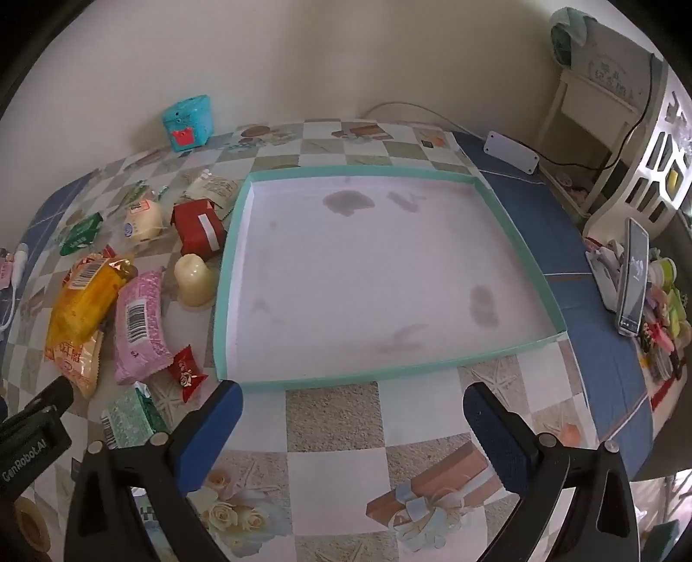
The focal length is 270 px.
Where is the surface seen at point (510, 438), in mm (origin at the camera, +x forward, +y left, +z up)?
(65, -50, -42)

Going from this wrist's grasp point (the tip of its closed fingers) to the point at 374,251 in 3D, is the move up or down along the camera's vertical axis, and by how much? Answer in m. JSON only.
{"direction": "up", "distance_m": 0.087}

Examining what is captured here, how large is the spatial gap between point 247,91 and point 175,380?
0.495m

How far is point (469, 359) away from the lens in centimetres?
18.1

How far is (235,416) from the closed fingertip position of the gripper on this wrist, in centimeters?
6.1

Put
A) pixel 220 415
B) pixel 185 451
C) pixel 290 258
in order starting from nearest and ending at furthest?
pixel 185 451
pixel 220 415
pixel 290 258

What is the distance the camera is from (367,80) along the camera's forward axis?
367 millimetres

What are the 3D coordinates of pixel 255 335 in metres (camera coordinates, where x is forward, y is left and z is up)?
(0.197, 0.073, -0.024)

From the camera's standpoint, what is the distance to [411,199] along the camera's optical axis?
29.8cm

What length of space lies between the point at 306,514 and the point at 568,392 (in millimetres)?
257

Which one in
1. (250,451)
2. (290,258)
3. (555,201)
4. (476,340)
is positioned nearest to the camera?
(250,451)

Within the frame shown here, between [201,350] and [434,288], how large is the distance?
207mm

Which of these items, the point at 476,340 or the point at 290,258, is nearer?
the point at 476,340

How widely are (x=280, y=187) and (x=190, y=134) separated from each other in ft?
0.866

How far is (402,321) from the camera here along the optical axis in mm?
213

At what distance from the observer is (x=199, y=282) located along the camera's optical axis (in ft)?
0.631

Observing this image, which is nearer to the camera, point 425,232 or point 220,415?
point 220,415

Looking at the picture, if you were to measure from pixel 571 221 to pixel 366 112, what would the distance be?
0.445 metres

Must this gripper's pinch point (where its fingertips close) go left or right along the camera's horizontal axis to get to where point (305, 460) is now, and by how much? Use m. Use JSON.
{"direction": "left", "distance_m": 0.031}

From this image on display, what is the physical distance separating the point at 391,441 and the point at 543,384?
0.155m

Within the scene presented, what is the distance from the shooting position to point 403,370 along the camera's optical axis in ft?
0.574

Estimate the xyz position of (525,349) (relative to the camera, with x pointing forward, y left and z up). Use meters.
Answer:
(0.195, -0.153, -0.039)

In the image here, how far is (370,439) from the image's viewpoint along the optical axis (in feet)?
0.546

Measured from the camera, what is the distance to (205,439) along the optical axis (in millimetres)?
69

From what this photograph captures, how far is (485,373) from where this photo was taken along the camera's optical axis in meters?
0.196

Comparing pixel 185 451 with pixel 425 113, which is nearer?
pixel 185 451

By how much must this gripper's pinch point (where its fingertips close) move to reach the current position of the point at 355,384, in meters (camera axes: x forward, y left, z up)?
(0.057, -0.002, -0.021)
